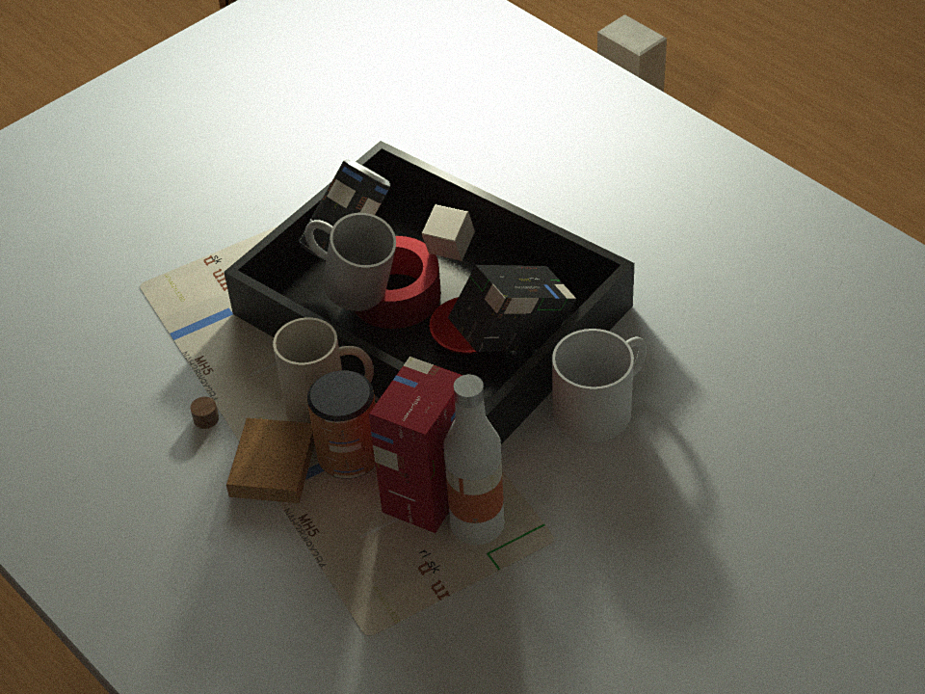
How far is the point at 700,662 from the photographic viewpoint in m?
1.683

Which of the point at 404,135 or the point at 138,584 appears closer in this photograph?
the point at 138,584

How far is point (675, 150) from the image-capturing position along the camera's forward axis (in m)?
2.224

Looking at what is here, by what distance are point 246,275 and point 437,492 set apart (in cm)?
40.5

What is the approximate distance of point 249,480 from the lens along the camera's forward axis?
1.840 metres

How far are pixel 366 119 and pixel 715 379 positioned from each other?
66.8cm

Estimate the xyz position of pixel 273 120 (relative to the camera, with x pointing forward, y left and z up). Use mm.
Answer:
(2308, 267, 320)

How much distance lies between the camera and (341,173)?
1995 mm

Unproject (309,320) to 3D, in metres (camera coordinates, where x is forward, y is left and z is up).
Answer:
(1.882, 0.176, 0.031)

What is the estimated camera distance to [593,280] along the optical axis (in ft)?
6.654

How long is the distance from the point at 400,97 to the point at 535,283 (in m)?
0.530

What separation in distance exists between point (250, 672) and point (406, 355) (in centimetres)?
46.2

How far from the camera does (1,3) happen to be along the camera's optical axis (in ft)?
12.990

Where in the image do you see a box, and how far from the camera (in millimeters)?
[272, 461], 1857 millimeters

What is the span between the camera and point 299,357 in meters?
1.922

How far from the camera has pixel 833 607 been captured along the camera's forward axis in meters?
1.720

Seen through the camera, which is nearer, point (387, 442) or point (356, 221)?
point (387, 442)

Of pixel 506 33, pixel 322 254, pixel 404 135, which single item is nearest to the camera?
pixel 322 254
